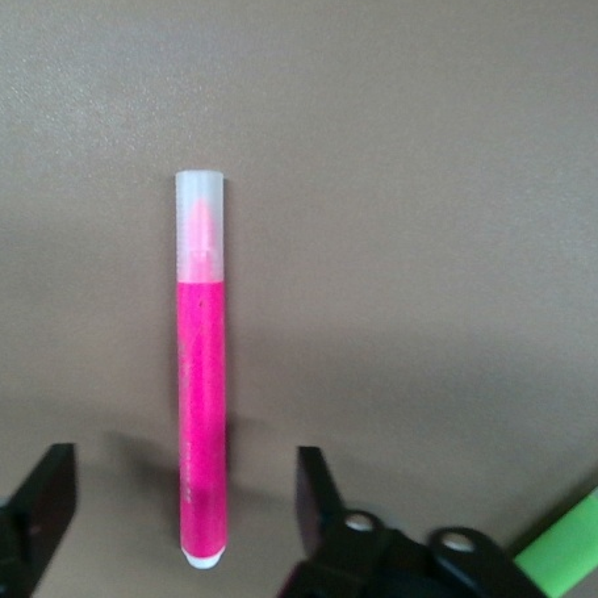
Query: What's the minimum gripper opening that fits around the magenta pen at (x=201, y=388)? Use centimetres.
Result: 1.6 cm
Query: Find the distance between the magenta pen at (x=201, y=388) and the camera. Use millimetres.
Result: 166 mm
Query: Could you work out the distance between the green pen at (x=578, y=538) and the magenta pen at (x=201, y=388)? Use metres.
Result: 0.132 m
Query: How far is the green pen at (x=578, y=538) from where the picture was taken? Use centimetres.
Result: 16.4 cm
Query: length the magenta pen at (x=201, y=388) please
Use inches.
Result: 5.1 in
